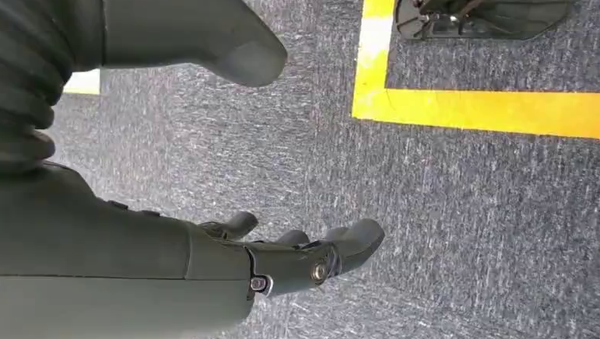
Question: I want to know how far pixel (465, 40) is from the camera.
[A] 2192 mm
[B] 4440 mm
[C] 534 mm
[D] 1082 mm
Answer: C

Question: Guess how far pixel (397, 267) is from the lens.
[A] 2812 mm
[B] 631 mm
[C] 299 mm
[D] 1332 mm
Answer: B

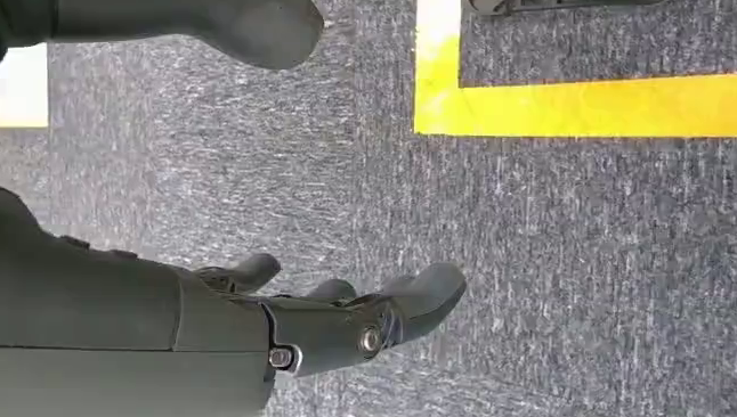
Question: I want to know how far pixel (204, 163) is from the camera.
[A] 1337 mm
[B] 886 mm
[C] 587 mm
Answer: B

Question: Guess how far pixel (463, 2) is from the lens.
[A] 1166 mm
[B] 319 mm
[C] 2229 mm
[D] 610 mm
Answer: D

